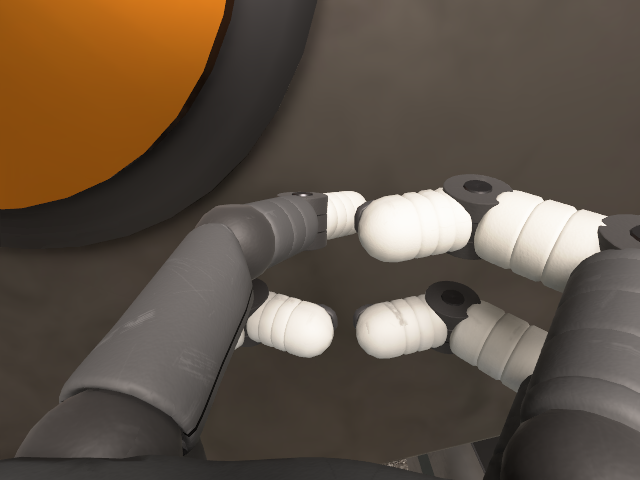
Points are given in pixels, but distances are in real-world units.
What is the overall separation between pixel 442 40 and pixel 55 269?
233mm

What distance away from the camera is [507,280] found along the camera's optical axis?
225 millimetres

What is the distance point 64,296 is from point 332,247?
15.9cm

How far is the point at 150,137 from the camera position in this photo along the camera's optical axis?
0.144 metres

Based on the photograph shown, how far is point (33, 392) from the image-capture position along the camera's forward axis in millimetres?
245

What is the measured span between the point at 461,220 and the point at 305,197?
0.149ft

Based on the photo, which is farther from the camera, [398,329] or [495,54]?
[495,54]

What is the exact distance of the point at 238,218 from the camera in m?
0.081

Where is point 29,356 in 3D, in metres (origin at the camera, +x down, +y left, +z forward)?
(0.074, 0.183, 0.232)

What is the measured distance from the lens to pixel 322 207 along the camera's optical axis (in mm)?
112

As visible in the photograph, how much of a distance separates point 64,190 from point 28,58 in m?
0.050

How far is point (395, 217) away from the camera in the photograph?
0.272ft

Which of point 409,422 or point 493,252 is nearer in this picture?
point 493,252

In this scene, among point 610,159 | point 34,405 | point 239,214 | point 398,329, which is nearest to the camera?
point 239,214

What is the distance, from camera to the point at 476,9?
16.1cm

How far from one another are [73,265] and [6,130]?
9.3cm

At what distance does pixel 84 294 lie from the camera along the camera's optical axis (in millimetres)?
214

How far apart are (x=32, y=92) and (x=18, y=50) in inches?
0.52

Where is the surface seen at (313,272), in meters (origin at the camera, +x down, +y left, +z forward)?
(0.019, 0.004, 0.215)

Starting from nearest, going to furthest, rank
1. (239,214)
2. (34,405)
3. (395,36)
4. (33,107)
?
(239,214)
(33,107)
(395,36)
(34,405)

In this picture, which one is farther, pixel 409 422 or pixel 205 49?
pixel 409 422

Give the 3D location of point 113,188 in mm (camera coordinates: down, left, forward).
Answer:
(-24, 95, 169)

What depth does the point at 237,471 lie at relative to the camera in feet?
0.123
